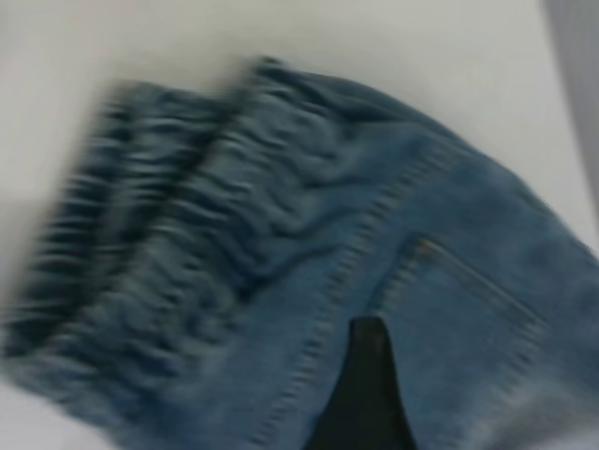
- How far is it from the spot at pixel (32, 157) over to the spot at pixel (24, 196)? I need it in cm.
- About 1.3 centimetres.
- How long would a straight line from the spot at pixel (531, 85) to the spot at pixel (58, 134) be? I need it in cm.
- Roughly 33.0 centimetres in a straight line.
- The spot at pixel (58, 134) — depth? I need it in cm.
- The spot at pixel (58, 134) sits about 19.8 centimetres away.
- In terms of distance from the camera, by what margin does the spot at pixel (135, 174) exceed the spot at pixel (32, 157)? I need it in cm.
- It's 3.1 centimetres deeper.
- closer to camera: the spot at pixel (24, 196) or the spot at pixel (253, 23)?
- The spot at pixel (24, 196), I think.
- Find the distance between the spot at pixel (531, 85) and the camera. I need it in cm.
- I'd say 40.9 centimetres.
- From where this photo was taken, how far away is the spot at pixel (170, 72)? I need it in cm.
- I'd estimate 22.2 centimetres.
